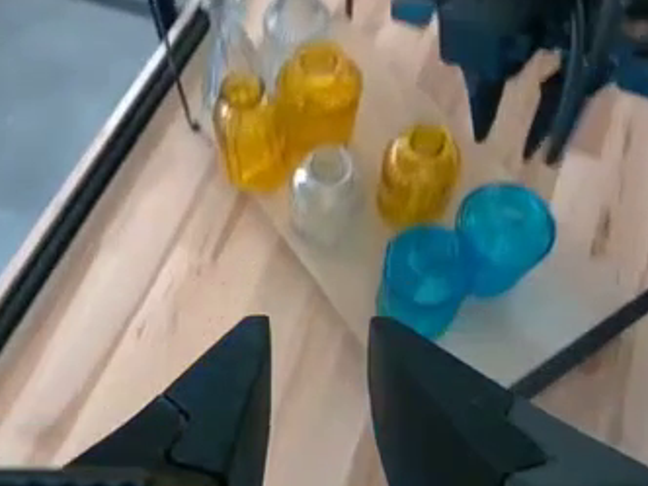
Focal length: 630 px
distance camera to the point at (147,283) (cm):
57
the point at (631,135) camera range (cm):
65
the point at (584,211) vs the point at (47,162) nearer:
point at (584,211)
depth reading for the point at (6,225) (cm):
155
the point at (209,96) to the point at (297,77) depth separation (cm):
10
